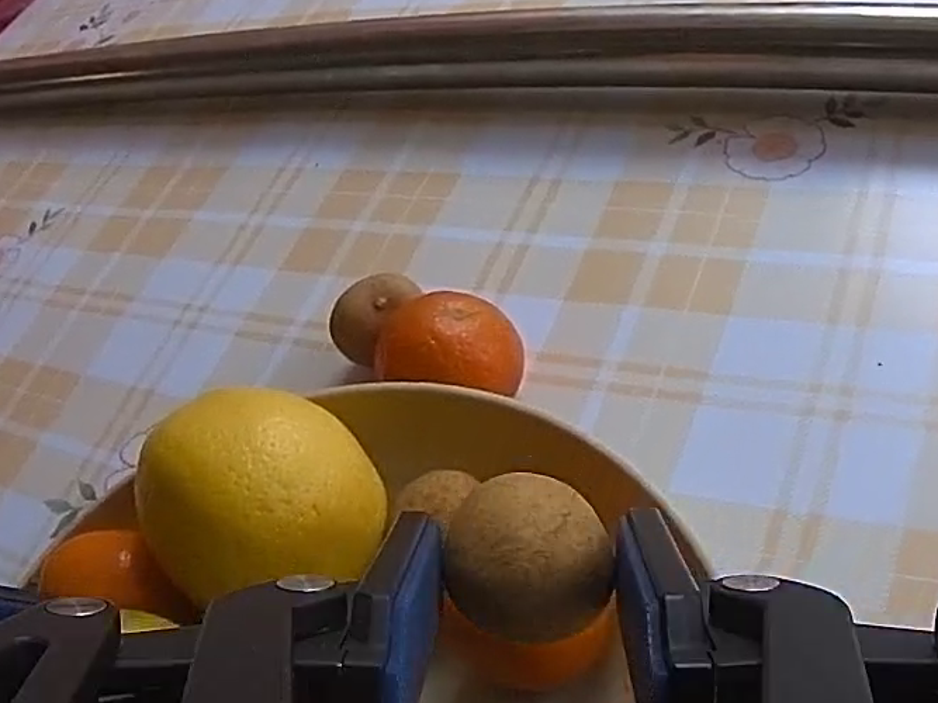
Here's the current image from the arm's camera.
closer one (the lemon at (252, 485), the small round brown fruit at (377, 294)):
the lemon
approx. length of the tangerine at (454, 339):
3.6 cm
the tangerine at (454, 339) depth from viewpoint:
25.8 cm
